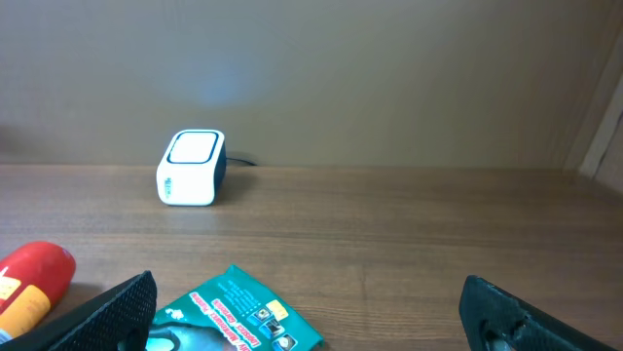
**quick check: the small white box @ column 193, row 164 left or right of the tool tip**
left

**Please report the distance between the fingertips and the green pack. Answer in centimeters. A rough figure will do. Number only.**
22

**How far must you still advance to be level with the small white box? Answer in centimeters. A rough figure will do. Number only.**
38

